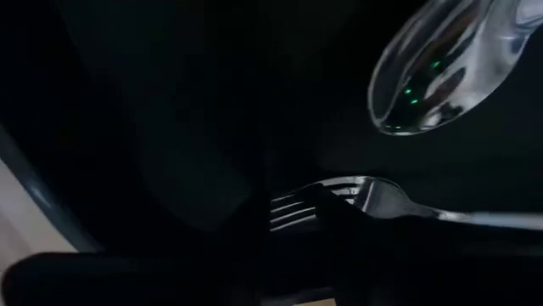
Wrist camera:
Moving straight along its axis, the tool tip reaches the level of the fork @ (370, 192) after 0.009 metres.
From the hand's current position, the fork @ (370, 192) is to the right.
